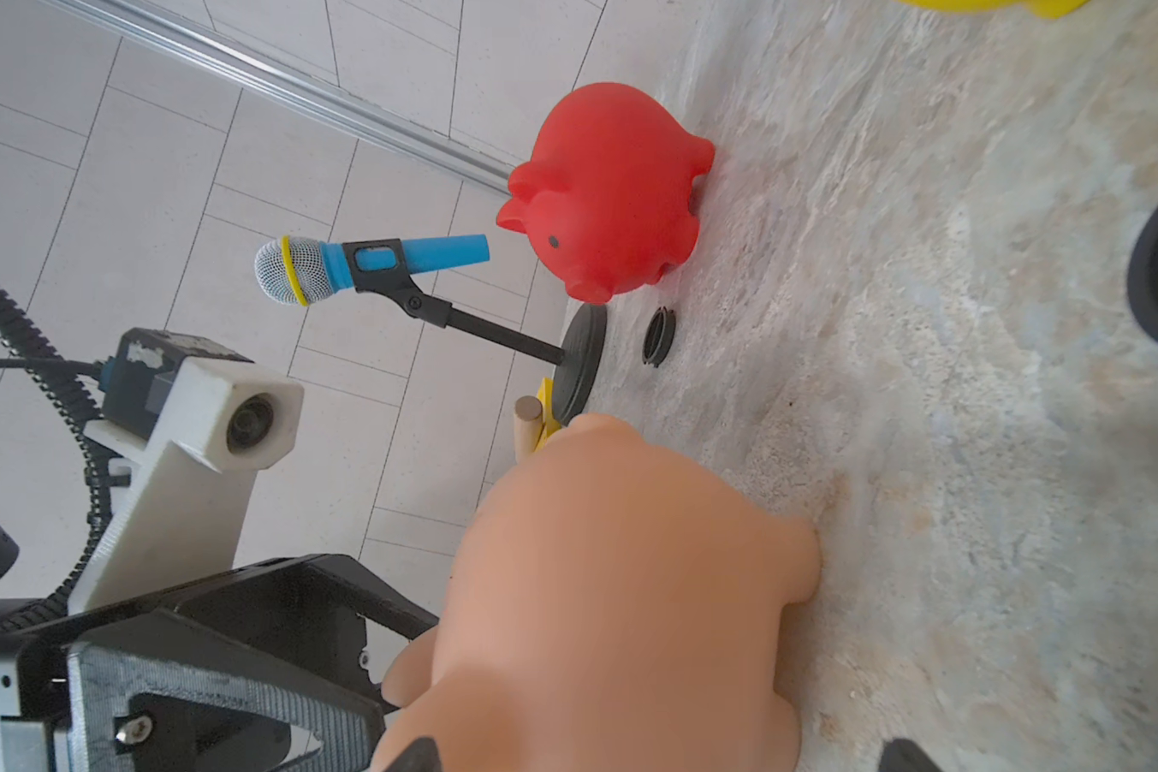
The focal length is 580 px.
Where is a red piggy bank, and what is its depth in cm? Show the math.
Position in the image: (607, 177)
Edges: (553, 273), (671, 115)
Span in the image = √((671 − 553)² + (273 − 115)²) = 197 px
Physical span ≈ 11.5 cm
Distance from the camera = focal length × physical span ÷ span in the image = 580 × 11.5 ÷ 197 = 33.9 cm
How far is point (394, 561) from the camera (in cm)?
74.7
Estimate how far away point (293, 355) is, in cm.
72.8
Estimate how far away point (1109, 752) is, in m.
0.10
